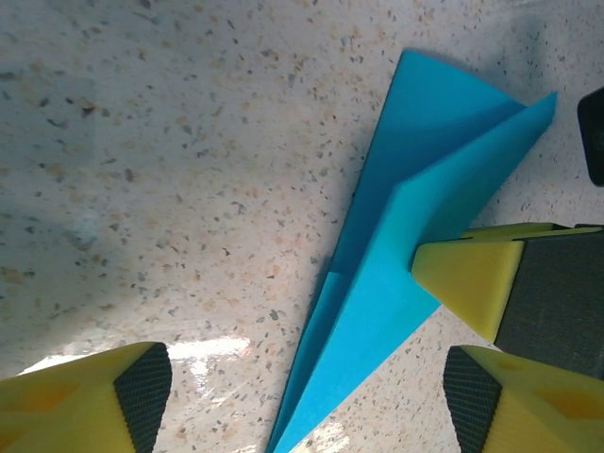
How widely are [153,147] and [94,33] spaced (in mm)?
31

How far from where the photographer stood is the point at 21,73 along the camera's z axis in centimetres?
8.4

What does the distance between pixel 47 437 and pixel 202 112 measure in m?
0.087

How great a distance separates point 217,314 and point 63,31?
0.092m

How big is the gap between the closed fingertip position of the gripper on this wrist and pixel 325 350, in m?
0.059

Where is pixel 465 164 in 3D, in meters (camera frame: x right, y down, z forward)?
(0.068, -0.025, 0.151)

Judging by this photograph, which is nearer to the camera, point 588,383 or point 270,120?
point 588,383

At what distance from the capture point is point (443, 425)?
0.246 meters

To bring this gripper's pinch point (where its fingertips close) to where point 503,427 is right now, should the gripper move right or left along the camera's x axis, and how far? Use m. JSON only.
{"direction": "right", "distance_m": 0.036}

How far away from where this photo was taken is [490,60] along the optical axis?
18.9 centimetres

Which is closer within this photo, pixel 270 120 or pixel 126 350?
pixel 126 350

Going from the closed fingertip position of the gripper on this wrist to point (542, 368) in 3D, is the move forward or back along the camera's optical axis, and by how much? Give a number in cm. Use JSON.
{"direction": "back", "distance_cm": 1.9}

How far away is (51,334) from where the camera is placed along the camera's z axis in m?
0.099

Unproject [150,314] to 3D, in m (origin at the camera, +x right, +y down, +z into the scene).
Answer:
(-0.047, 0.028, 0.114)

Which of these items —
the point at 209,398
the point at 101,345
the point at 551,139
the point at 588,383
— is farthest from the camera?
the point at 551,139

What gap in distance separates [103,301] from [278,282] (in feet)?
0.196

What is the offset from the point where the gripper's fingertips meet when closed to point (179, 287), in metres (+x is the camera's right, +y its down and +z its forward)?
(-0.041, -0.015, 0.025)

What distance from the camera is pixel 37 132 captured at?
0.290ft

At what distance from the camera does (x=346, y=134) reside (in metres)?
0.144

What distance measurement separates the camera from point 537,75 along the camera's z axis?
219mm

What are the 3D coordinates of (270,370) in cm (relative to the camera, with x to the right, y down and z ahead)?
(-1.3, 5.8, 14.7)

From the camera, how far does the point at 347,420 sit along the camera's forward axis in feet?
0.604

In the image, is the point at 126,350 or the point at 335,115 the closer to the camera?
the point at 126,350

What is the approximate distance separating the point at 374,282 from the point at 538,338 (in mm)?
58

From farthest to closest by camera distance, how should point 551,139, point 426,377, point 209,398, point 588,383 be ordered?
point 551,139
point 426,377
point 209,398
point 588,383

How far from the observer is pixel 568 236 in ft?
0.380

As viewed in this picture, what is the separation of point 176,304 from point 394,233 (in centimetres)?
8.3
